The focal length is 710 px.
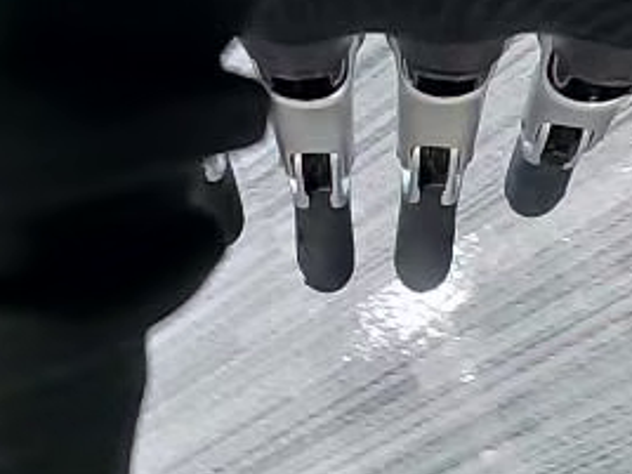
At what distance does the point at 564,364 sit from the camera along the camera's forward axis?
1.739 ft

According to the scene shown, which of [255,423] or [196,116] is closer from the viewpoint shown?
[196,116]

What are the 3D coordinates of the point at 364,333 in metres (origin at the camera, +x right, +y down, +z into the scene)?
(0.043, 0.088, 0.625)

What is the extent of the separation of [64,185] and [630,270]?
0.532 metres

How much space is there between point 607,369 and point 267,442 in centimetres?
32.0

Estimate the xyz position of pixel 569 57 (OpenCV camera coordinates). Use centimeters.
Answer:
(3.9, -2.7, 10.7)

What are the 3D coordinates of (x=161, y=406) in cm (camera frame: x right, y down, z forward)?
(-15.9, 17.8, 73.8)

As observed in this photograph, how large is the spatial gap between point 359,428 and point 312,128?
0.521 meters

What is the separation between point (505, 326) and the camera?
21.99 inches

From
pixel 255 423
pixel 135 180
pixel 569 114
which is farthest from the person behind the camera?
pixel 255 423

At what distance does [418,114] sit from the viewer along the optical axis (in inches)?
5.25

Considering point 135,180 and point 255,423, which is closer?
point 135,180

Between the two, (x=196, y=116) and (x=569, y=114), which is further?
(x=569, y=114)

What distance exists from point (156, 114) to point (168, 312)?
0.056 feet

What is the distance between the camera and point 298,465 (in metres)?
0.641

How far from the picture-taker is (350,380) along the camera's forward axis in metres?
0.626

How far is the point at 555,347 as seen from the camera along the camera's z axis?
53.5 centimetres

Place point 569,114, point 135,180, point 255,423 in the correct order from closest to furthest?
point 135,180 → point 569,114 → point 255,423

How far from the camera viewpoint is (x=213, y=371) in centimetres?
70.8

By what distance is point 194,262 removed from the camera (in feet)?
0.202

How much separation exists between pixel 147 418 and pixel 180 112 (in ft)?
2.427

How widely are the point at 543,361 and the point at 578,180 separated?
146mm

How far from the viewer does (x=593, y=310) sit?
525 millimetres
